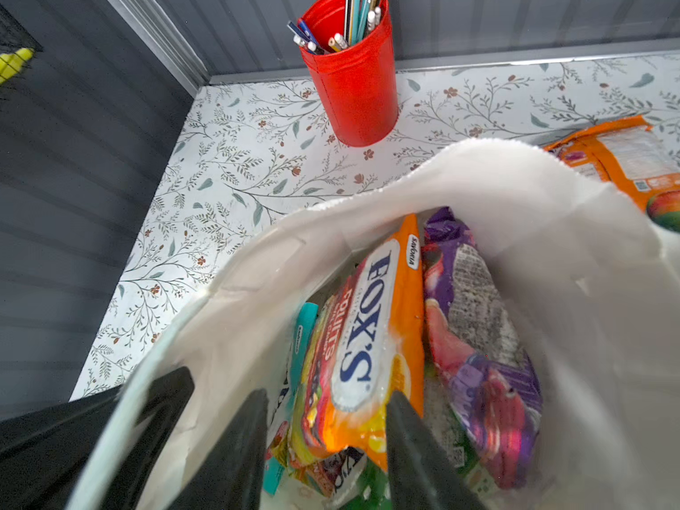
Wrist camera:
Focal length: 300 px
Operator: To decrease the gap between the small orange packet near <363, 354> and the purple packet near <483, 363> by moving only the small orange packet near <363, 354>, do I sweep it left or right in the image?
Robot: Right
Operator: If the purple packet near <483, 363> were shoved straight away from the small orange packet near <363, 354>, which way would it slide in the camera's view, right or left?
Robot: Right
